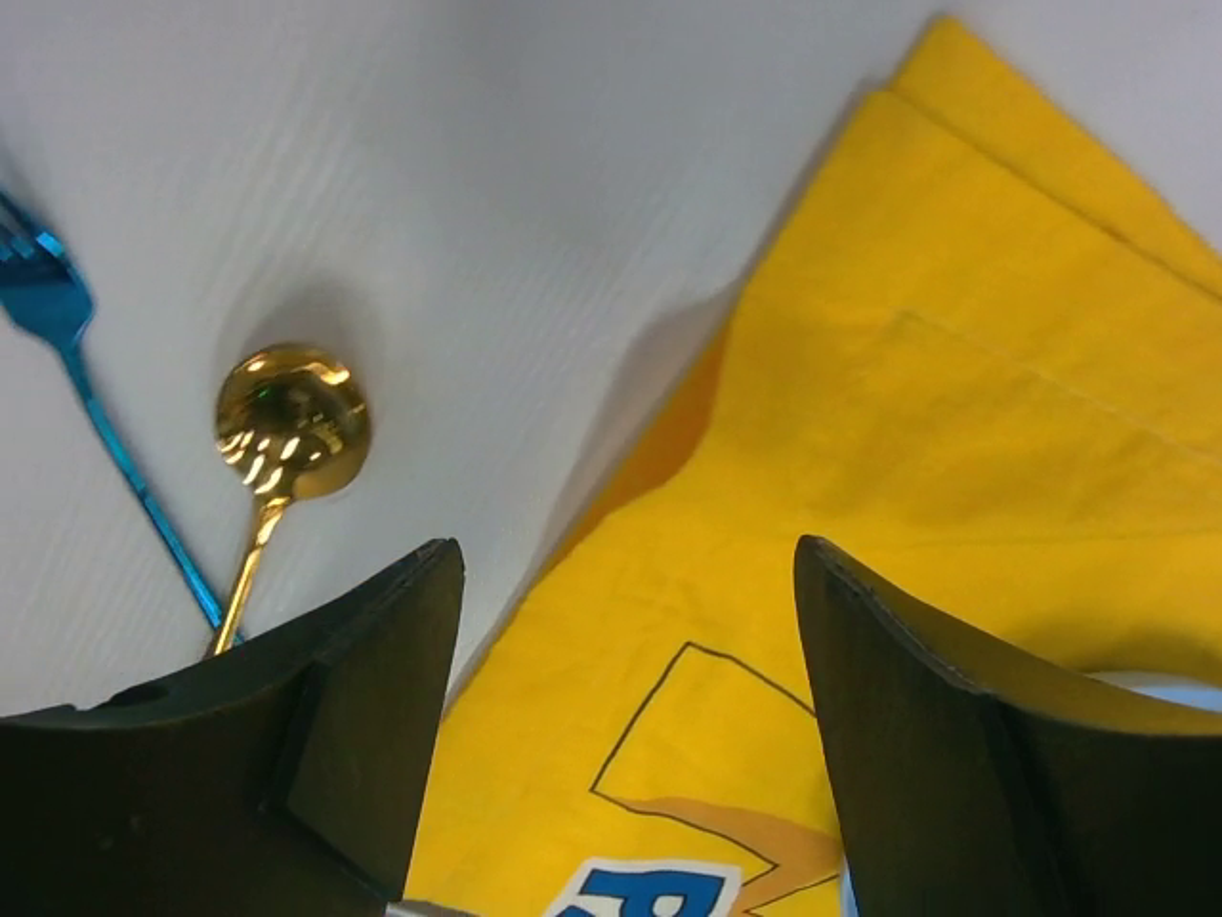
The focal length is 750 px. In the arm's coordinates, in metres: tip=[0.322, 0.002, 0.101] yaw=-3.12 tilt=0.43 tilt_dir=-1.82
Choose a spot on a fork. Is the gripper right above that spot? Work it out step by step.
Fork: at (44, 295)
Spot straight below the gripper: (592, 397)
Offset right in the picture ≈ -0.148 m
Offset up in the picture ≈ 0.037 m
Picture right, in the arm's axes = (cos(yaw), sin(yaw)) = (cos(-3.12), sin(-3.12)) = (-1.000, -0.022)
Picture up, in the arm's axes = (-sin(yaw), cos(yaw)) = (0.022, -1.000)
Move = offset right * picture right + offset up * picture up = -0.148 * (-1.000, -0.022) + 0.037 * (0.022, -1.000) = (0.149, -0.034) m
New position = tip + move = (0.322, 0.002) + (0.149, -0.034) = (0.471, -0.032) m
Distance to move = sqrt(0.149^2 + (-0.034)^2) = 0.153 m
Lined up (within 0.02 m)? 0.153 >= 0.02, so no
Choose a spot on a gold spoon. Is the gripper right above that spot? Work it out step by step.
Gold spoon: at (294, 430)
Spot straight below the gripper: (592, 397)
Offset right in the picture ≈ -0.085 m
Offset up in the picture ≈ 0.000 m
Picture right, in the arm's axes = (cos(yaw), sin(yaw)) = (cos(-3.12), sin(-3.12)) = (-1.000, -0.022)
Picture up, in the arm's axes = (-sin(yaw), cos(yaw)) = (0.022, -1.000)
Move = offset right * picture right + offset up * picture up = -0.085 * (-1.000, -0.022) + 0.000 * (0.022, -1.000) = (0.085, 0.002) m
New position = tip + move = (0.322, 0.002) + (0.085, 0.002) = (0.407, 0.004) m
Distance to move = sqrt(0.085^2 + 0.002^2) = 0.085 m
Lined up (within 0.02 m)? 0.085 >= 0.02, so no
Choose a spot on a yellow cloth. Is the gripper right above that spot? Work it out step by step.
Yellow cloth: at (961, 383)
Spot straight below the gripper: (592, 397)
Offset right in the picture ≈ 0.115 m
Offset up in the picture ≈ 0.001 m
Picture right, in the arm's axes = (cos(yaw), sin(yaw)) = (cos(-3.12), sin(-3.12)) = (-1.000, -0.022)
Picture up, in the arm's axes = (-sin(yaw), cos(yaw)) = (0.022, -1.000)
Move = offset right * picture right + offset up * picture up = 0.115 * (-1.000, -0.022) + 0.001 * (0.022, -1.000) = (-0.115, -0.004) m
New position = tip + move = (0.322, 0.002) + (-0.115, -0.004) = (0.207, -0.002) m
Distance to move = sqrt((-0.115)^2 + (-0.004)^2) = 0.115 m
Lined up (within 0.02 m)? 0.115 >= 0.02, so no
